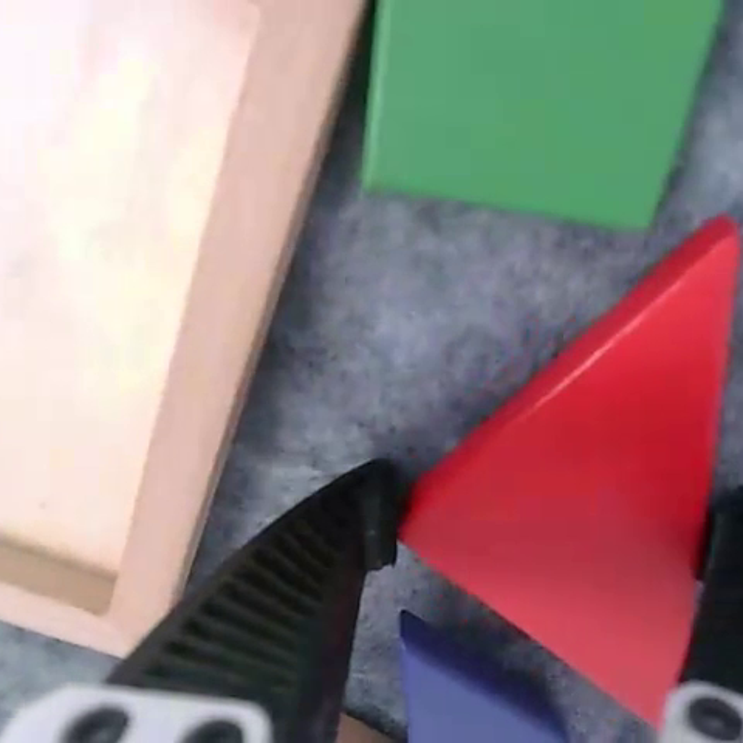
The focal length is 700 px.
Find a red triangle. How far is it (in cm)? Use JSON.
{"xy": [564, 511], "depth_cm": 11.0}
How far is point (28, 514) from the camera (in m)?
0.12
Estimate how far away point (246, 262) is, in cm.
8.8
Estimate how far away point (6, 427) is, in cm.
11.2
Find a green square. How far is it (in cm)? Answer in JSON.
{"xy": [547, 107], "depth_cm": 8.0}
